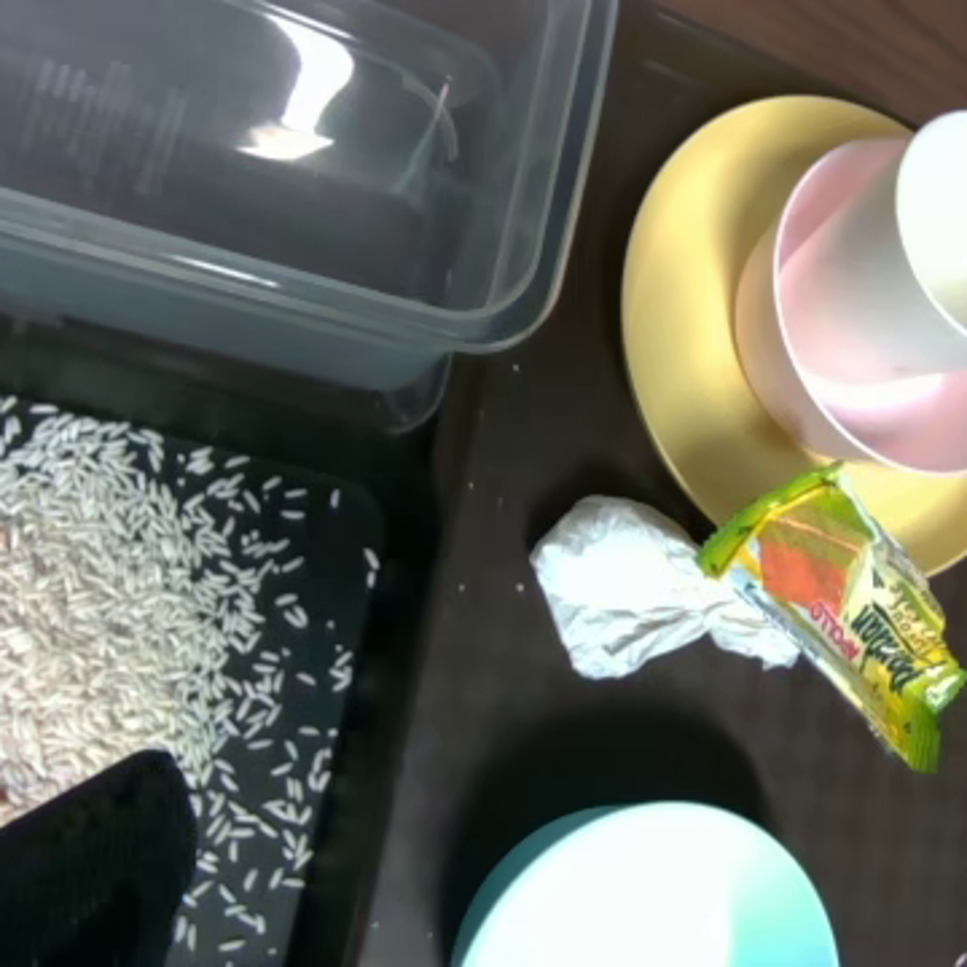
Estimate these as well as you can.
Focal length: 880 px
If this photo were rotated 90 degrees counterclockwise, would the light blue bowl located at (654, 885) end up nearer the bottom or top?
Top.
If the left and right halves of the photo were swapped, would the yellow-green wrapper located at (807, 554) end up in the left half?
Yes.
